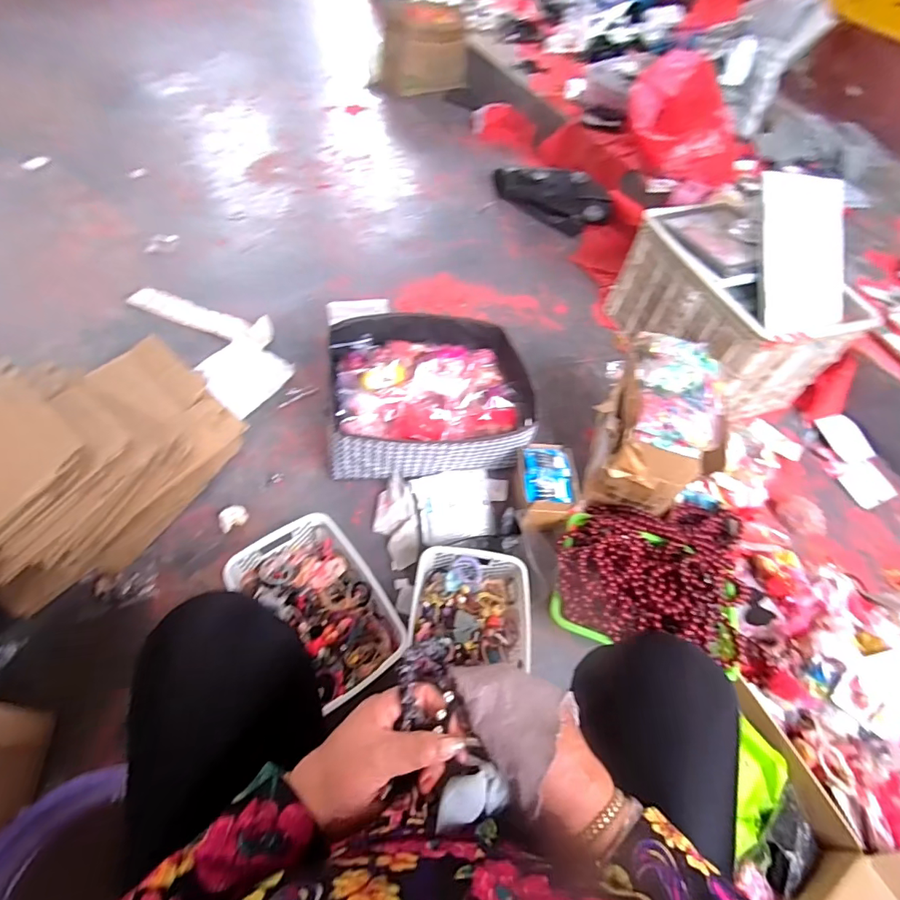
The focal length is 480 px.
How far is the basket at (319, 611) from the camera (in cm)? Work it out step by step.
Edge pixels: (264, 535), (377, 679)
True size ≈ 31.0 cm
Size in pixels = √((377 - 264)² + (679 - 535)²) = 183 px
Depth = focal length × true size / size in pixels = 480 × 31.0 / 183 = 81.3 cm
